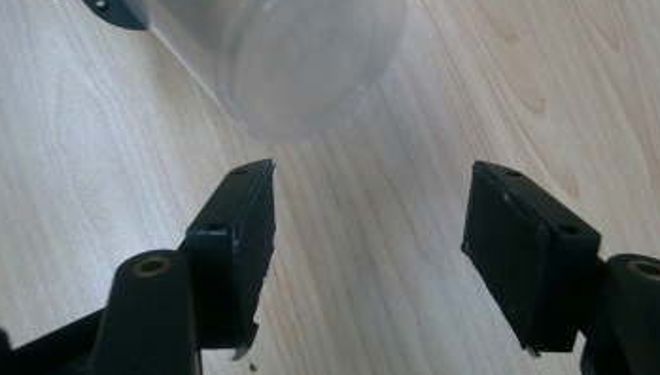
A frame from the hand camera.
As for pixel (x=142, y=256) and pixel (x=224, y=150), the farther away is pixel (x=224, y=150).
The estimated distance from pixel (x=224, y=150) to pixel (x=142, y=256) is 12.9 centimetres.
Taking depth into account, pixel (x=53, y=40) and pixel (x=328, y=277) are 16.9 centimetres apart.
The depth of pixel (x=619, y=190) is 23.0 centimetres.
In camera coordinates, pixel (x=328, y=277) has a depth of 20.0 centimetres.
